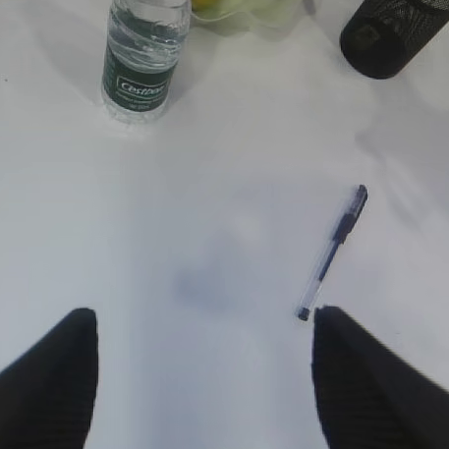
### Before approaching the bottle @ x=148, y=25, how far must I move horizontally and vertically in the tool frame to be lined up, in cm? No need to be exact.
Left by 4 cm; up by 7 cm.

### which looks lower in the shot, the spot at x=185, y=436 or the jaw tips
The spot at x=185, y=436.

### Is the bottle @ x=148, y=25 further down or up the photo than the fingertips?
Up.

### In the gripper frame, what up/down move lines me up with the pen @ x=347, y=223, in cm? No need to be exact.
Down by 10 cm.

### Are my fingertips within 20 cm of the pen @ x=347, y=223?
No.

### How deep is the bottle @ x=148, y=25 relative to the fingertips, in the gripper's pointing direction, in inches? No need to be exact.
10 in.

